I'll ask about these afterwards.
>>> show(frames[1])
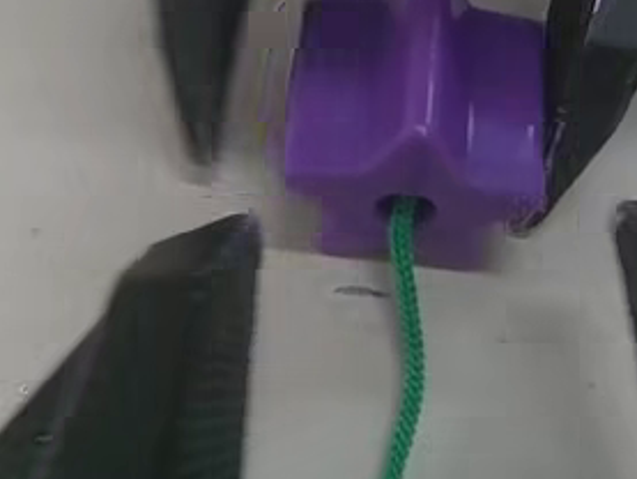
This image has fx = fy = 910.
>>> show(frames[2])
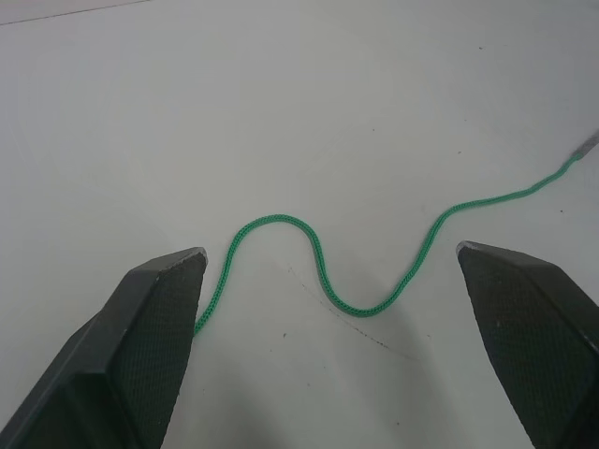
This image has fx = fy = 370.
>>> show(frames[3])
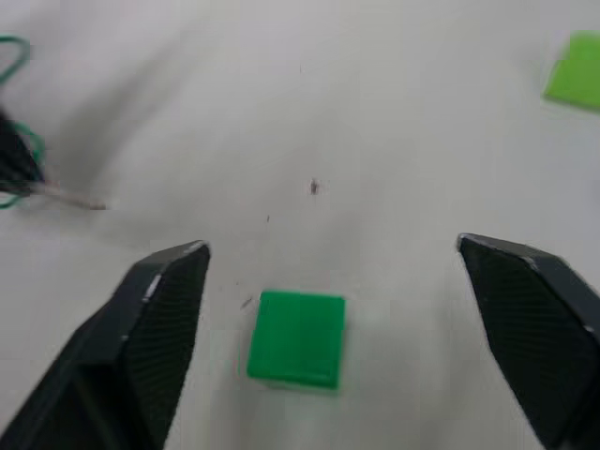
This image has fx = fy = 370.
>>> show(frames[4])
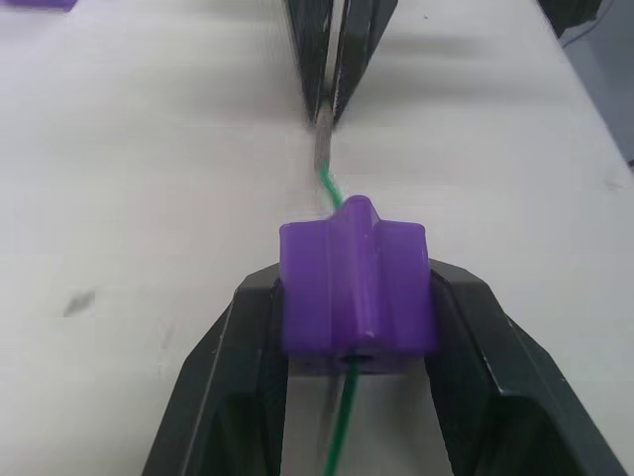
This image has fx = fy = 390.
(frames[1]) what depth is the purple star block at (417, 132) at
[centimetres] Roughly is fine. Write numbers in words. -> Ten centimetres
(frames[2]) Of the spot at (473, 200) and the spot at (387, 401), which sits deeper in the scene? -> The spot at (473, 200)
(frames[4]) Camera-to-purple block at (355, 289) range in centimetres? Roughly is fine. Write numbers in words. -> Seven centimetres
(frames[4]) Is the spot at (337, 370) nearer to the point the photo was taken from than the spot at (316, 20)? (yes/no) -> Yes
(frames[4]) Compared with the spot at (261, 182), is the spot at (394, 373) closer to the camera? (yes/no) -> Yes
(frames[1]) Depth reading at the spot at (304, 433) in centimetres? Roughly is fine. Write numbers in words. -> Eleven centimetres
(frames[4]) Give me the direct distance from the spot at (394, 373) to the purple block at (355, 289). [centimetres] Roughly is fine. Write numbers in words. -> Three centimetres
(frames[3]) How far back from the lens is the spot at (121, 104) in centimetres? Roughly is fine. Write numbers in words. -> Twenty-two centimetres
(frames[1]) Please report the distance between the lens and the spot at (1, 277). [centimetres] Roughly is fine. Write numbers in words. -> Twelve centimetres
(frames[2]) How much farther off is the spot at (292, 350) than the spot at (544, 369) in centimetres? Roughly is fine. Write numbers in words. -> Six centimetres
